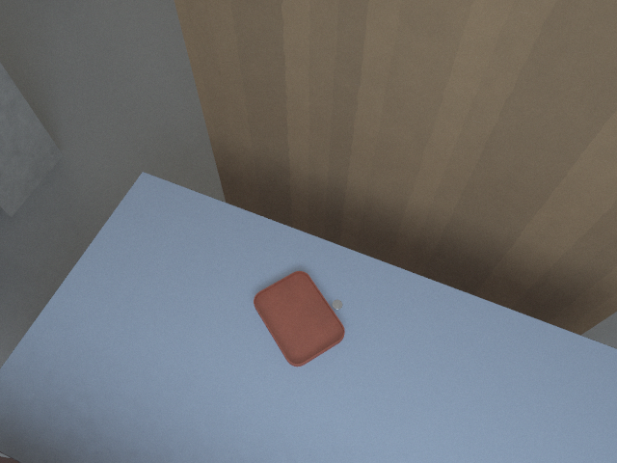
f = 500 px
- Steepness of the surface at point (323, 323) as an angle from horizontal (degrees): 0°
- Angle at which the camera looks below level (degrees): 61°
